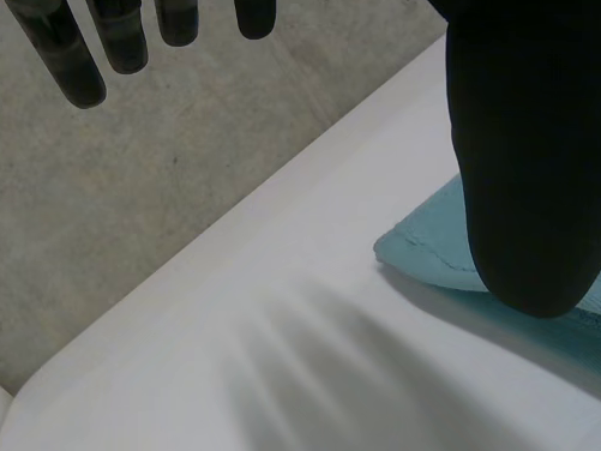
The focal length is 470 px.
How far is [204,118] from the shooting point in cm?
62.6

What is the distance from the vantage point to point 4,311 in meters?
0.575

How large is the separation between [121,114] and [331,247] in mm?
365

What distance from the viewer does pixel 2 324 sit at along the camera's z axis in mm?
577

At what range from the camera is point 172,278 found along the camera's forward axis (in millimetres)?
561

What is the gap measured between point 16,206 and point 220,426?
44.0cm

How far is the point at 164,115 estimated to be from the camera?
0.606 m

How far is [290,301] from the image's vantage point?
1.136ft

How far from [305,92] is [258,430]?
515 millimetres

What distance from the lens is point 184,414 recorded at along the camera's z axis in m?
0.308

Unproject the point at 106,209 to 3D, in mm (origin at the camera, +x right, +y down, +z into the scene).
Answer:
(-254, -21, 599)

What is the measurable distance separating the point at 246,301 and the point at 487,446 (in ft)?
0.788

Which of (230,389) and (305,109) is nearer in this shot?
(230,389)

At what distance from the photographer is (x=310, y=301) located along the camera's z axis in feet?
1.085

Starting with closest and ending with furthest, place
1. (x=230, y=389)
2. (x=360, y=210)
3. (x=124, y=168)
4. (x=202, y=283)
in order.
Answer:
(x=230, y=389) < (x=360, y=210) < (x=202, y=283) < (x=124, y=168)

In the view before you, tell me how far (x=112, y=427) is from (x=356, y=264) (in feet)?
0.735

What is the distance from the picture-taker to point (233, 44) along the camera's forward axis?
623 mm

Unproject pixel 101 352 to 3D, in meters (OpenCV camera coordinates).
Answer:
(-0.218, 0.138, 0.502)

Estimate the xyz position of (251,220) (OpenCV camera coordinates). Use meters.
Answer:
(-0.059, -0.006, 0.556)

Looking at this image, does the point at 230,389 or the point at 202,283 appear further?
the point at 202,283

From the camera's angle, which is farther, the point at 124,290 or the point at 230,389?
the point at 124,290

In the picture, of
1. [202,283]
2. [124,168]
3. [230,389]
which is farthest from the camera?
[124,168]

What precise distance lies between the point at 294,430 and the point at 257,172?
0.466 metres
